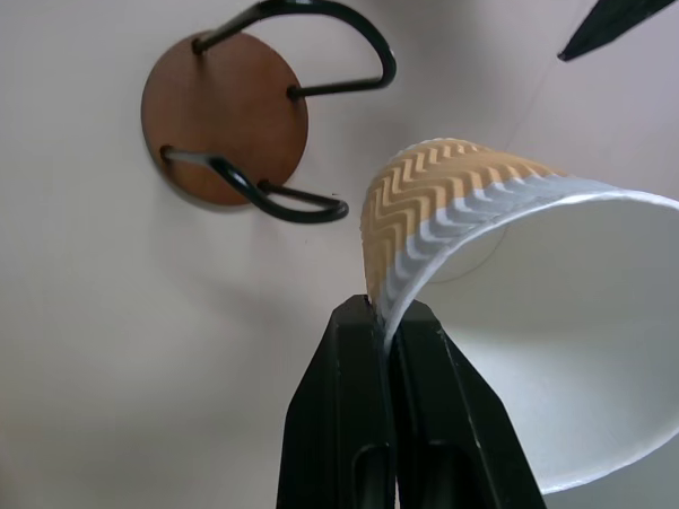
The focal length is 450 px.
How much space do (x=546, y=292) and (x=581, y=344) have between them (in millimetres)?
16

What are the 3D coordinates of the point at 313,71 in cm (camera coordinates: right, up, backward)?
(-1.7, 12.1, -29.1)

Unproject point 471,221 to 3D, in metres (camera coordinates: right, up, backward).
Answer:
(0.022, 0.005, -0.074)

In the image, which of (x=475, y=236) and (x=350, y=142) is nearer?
(x=475, y=236)

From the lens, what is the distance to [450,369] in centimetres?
6.8

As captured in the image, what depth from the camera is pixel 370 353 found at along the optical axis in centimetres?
7.0

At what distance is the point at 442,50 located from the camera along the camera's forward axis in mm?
350

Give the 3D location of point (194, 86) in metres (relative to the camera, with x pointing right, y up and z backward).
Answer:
(-0.086, 0.100, -0.260)

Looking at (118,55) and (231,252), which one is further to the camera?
(231,252)

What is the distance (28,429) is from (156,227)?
14.9 centimetres

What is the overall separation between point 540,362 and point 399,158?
0.066 metres

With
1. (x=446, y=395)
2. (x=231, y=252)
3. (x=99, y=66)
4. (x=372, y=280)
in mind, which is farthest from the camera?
(x=231, y=252)

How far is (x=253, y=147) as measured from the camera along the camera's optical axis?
0.941ft

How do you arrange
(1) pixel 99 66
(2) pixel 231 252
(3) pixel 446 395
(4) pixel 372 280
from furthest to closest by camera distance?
(2) pixel 231 252 > (1) pixel 99 66 > (4) pixel 372 280 > (3) pixel 446 395

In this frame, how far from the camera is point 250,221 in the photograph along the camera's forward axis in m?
0.304

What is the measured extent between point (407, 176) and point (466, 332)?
54 millimetres

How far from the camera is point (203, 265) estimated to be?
296mm

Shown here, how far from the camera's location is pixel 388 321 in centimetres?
7.6

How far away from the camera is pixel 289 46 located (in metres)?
0.279

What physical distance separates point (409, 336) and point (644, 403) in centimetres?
6.7

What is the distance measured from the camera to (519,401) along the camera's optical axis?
0.116 m

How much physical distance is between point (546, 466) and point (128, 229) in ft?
0.806

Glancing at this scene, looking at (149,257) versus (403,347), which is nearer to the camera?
(403,347)
